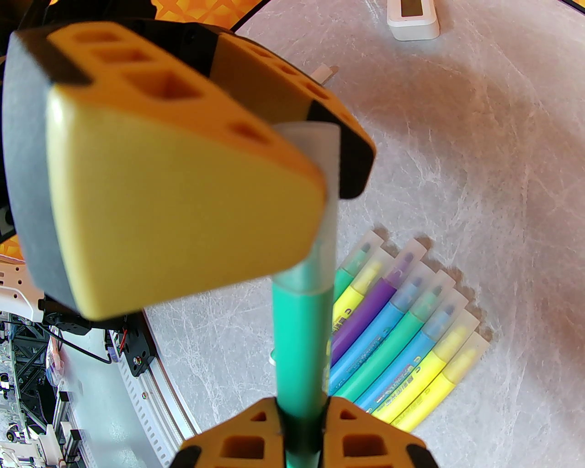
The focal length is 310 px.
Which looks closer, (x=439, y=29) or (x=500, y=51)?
(x=500, y=51)

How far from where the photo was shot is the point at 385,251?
0.220m

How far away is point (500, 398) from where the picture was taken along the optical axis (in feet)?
0.500

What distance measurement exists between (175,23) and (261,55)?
0.119 ft

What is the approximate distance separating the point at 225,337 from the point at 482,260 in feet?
0.776

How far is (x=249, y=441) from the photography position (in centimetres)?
6.7

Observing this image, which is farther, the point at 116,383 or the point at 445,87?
the point at 116,383

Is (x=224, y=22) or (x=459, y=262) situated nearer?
(x=459, y=262)

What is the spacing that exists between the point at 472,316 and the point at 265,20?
1.700 ft

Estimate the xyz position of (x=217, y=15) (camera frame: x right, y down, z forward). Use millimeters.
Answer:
(-152, -458, 438)

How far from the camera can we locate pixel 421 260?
0.207m

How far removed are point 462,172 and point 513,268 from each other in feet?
0.269

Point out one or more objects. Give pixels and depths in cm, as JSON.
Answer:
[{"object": "teal pen", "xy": [301, 348], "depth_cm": 6.7}]

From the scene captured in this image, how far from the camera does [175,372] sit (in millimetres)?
314

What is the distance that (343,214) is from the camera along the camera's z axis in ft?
0.818

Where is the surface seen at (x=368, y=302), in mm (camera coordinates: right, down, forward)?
(51, 36, 211)

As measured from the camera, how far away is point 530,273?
0.530ft

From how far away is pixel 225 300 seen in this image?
29.5 centimetres
